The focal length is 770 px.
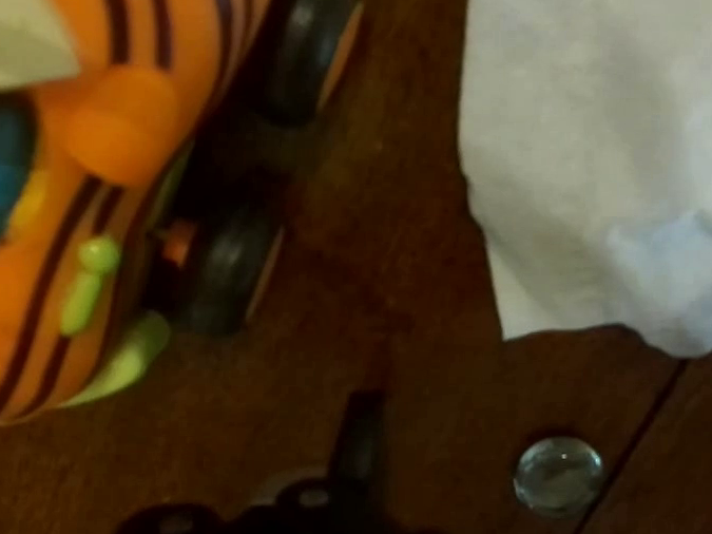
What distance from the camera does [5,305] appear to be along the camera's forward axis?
12.0 cm

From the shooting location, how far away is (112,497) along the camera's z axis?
0.189m

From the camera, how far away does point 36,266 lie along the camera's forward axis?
0.119 m

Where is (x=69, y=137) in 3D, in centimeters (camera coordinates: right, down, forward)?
(-3.5, -1.6, 10.1)

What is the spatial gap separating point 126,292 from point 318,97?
4.7cm

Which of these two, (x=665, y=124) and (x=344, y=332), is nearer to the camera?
(x=665, y=124)

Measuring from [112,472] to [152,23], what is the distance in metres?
0.120

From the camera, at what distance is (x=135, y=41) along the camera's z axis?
100mm

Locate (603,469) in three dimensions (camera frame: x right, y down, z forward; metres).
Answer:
(0.059, 0.048, 0.177)

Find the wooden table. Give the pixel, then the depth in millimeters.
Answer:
[427,353], 171 millimeters

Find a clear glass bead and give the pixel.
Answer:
(559, 475)

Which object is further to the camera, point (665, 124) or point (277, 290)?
point (277, 290)

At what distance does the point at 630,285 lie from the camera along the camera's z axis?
0.146 m

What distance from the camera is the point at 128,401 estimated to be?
180 mm

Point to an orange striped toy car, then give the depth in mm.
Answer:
(58,183), 112 mm

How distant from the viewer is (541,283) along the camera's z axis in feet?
0.517

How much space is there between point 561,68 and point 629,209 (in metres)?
0.029

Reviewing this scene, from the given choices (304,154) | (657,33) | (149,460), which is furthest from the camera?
(149,460)

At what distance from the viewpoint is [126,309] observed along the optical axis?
0.143 meters

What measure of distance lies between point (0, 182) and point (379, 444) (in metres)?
0.071
